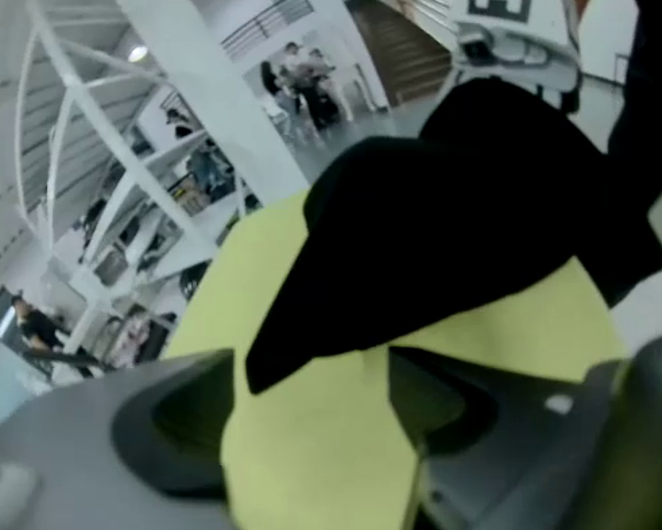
Taking depth into account, the spot at [147, 142] and the spot at [275, 185] are 704.4 centimeters apart.
Checking the spot at [274, 171] against the spot at [340, 126], the farther from the camera turns out to be the spot at [340, 126].
In terms of distance to the camera, between the spot at [243, 109] and the spot at [147, 142] the larger belongs to the spot at [147, 142].
distance from the spot at [243, 109] to the spot at [138, 247] is roughly 96.3 centimeters
From where the picture was taken, the spot at [275, 185] is about 100.9 centimeters away.
